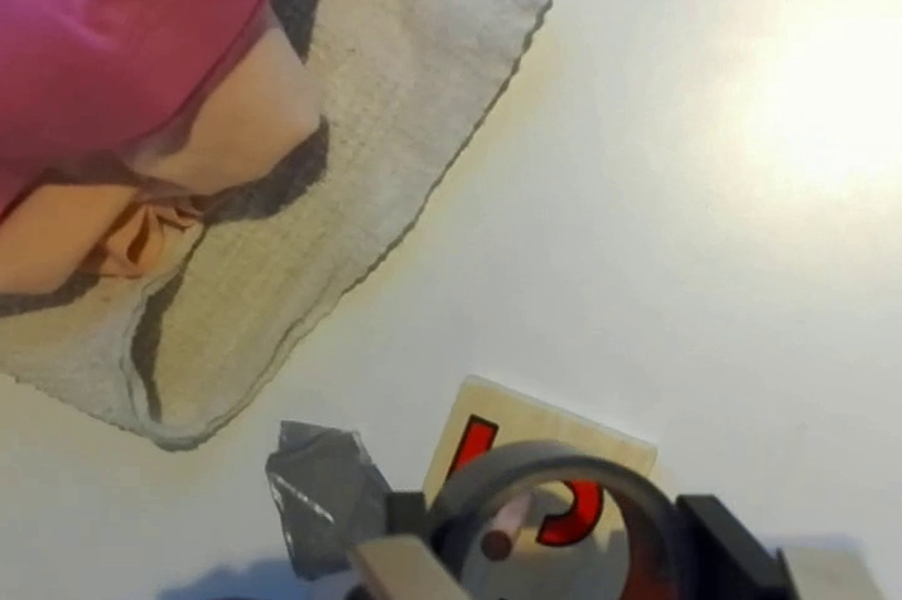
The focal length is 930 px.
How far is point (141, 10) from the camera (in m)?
0.20
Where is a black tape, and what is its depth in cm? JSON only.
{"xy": [657, 593], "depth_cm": 16.6}
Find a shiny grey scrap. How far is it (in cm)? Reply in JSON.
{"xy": [326, 498], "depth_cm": 27.0}
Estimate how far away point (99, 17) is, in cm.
20.2
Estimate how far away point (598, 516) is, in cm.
24.1
